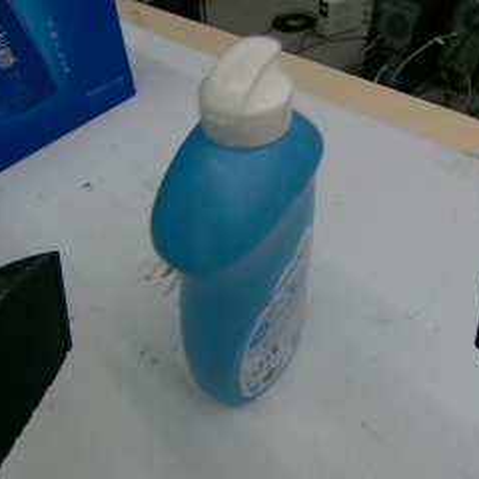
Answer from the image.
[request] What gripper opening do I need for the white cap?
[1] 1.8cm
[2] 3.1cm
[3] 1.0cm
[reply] 2
